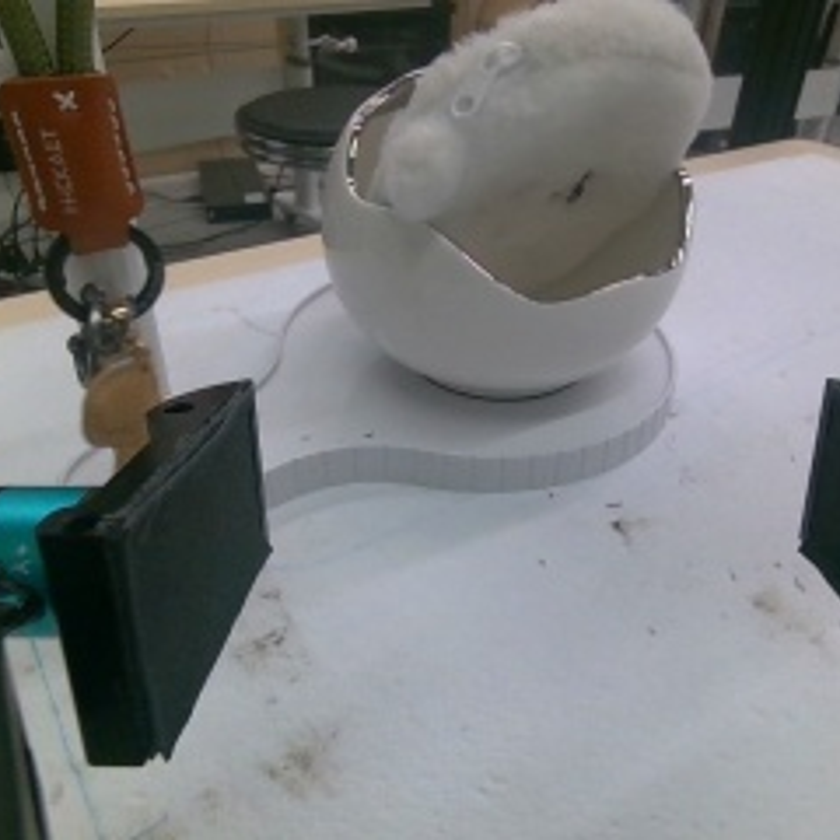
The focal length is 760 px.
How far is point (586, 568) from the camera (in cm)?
24.1
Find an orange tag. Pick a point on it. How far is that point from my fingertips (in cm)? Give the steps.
Where the fingertips would meet: pixel (534, 470), depth ≈ 11.4 cm
Orange tag: pixel (57, 110), depth ≈ 17.1 cm
Ahead = object depth - fingertip depth = 17.1 - 11.4 = 5.7 cm
Right of the fingertips ≈ -10.3 cm
Down from the fingertips ≈ -7.8 cm
Straight-line distance = √(ahead² + right² + down²) = √(5.7² + (-10.3)² + (-7.8)²) = 14.1 cm
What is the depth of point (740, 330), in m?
0.377
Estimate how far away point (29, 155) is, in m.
0.177
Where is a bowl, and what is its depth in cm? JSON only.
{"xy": [502, 344], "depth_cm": 24.9}
